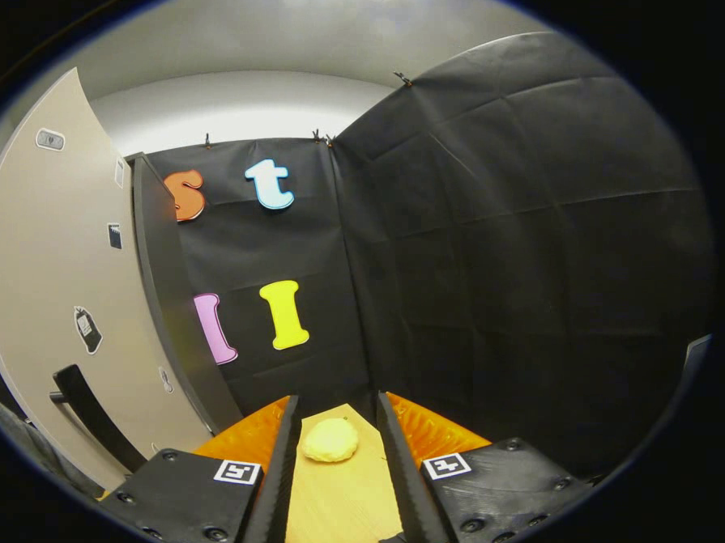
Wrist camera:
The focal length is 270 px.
**Question:** How far into the scene is the spot at pixel <470, 137>, counting from the camera?
**Answer:** 58 centimetres

**Question:** Quick one: depth of the spot at pixel <201, 336>?
**Answer:** 53 centimetres

**Question:** distance from camera to the spot at pixel <380, 452>?
**Answer:** 53 centimetres

